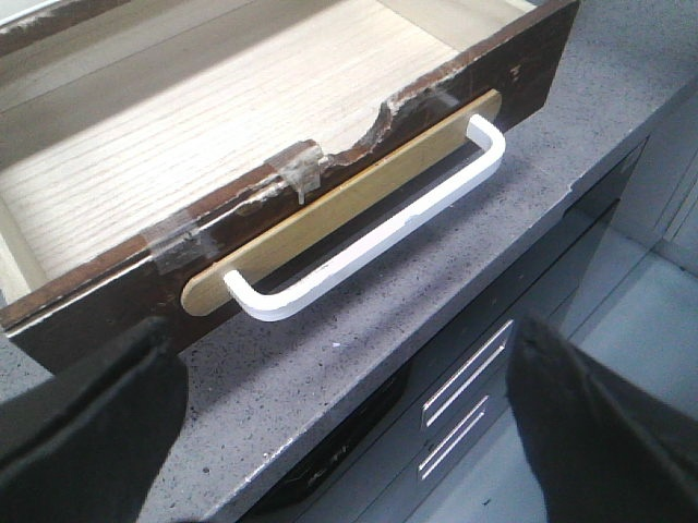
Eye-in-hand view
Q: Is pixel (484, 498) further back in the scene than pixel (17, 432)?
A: yes
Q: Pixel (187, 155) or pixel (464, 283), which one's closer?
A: pixel (187, 155)
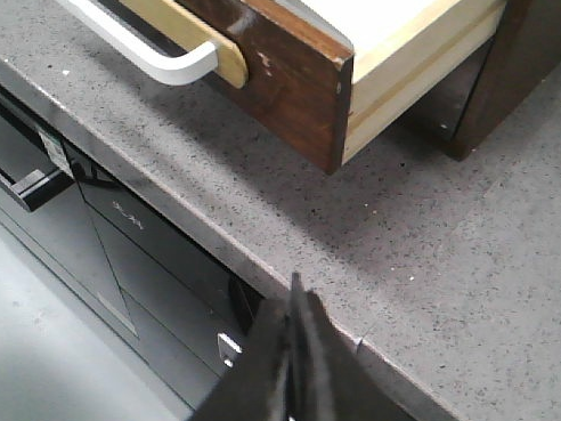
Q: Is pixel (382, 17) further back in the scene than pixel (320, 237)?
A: no
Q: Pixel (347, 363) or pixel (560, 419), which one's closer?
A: pixel (347, 363)
